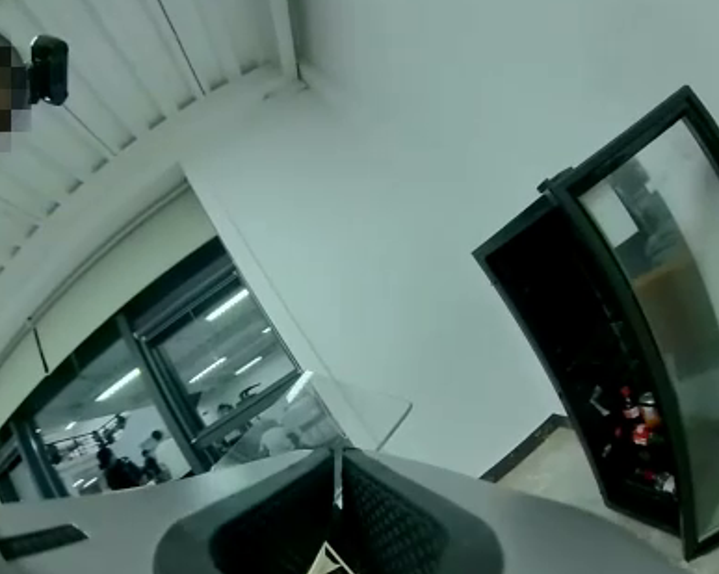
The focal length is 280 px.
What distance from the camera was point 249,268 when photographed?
1.367 metres

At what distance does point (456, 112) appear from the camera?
1.067 meters

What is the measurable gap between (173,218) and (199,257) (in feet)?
1.118

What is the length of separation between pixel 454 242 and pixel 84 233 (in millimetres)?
2218

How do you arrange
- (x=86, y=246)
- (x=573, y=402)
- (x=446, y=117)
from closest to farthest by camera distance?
1. (x=573, y=402)
2. (x=446, y=117)
3. (x=86, y=246)

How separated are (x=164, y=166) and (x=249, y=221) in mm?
711

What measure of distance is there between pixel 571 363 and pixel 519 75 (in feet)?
3.077

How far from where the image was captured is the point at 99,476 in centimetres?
130.7

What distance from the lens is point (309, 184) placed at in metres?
1.494

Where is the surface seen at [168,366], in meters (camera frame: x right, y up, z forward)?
(-1.227, -0.504, 1.528)

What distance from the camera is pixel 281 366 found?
156.6cm

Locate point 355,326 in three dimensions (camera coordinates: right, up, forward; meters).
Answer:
(-0.017, -0.189, 1.345)

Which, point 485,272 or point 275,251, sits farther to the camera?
point 275,251

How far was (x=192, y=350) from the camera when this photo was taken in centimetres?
155.9

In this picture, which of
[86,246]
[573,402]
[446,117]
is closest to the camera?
[573,402]

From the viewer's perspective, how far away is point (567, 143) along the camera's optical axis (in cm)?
78.9

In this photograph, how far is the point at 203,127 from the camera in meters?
1.484

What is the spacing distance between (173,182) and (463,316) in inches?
76.04

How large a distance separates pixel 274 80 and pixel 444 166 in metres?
1.232

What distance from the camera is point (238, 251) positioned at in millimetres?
1382

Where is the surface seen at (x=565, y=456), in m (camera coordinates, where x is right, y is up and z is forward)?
(1.083, -0.849, 1.134)

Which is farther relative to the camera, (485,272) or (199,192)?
(199,192)

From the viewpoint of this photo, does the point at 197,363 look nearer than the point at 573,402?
No
